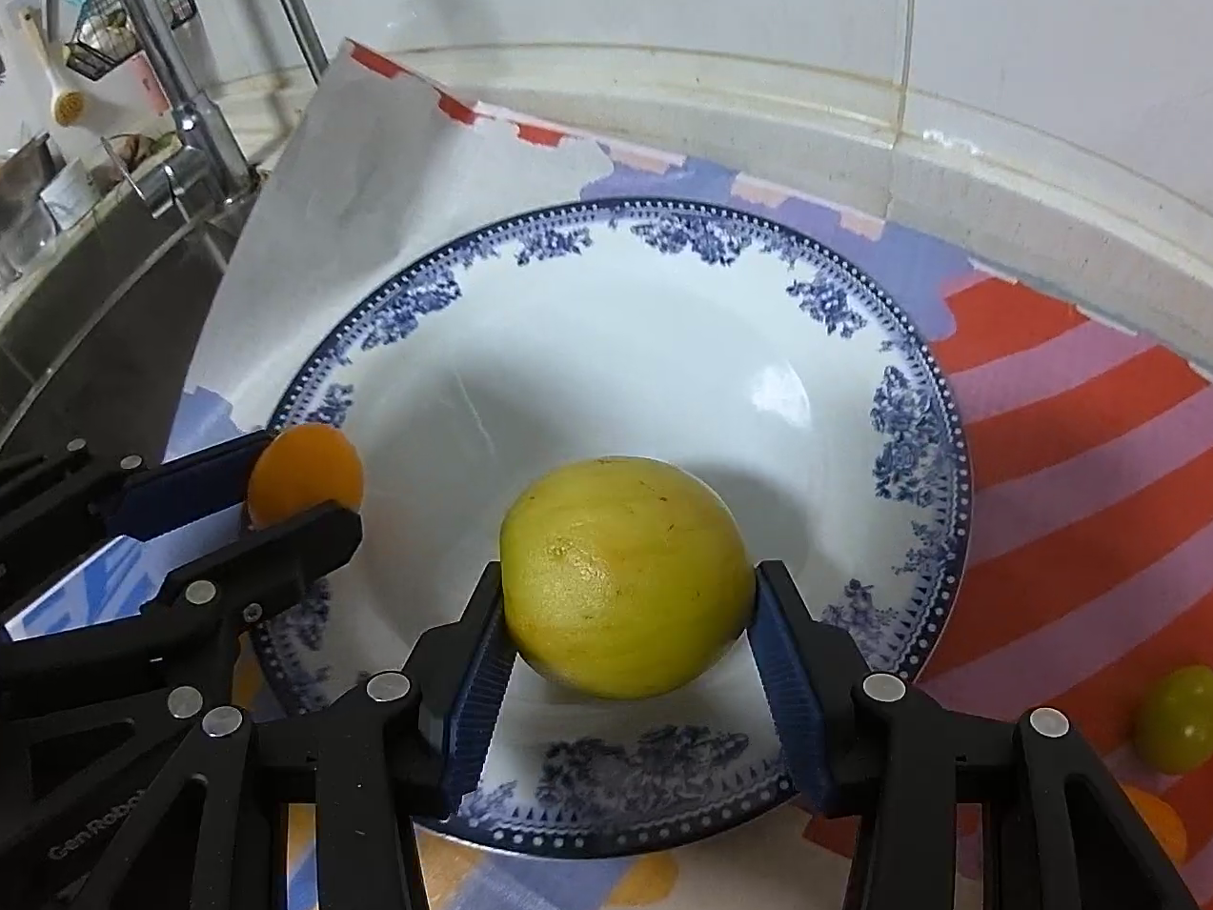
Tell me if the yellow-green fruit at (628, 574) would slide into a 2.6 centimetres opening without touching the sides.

No.

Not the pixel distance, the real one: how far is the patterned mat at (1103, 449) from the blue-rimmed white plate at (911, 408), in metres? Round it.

0.07 metres.

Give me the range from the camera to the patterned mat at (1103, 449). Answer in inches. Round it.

6 inches.

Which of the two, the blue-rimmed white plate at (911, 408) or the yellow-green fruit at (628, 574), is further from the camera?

The blue-rimmed white plate.

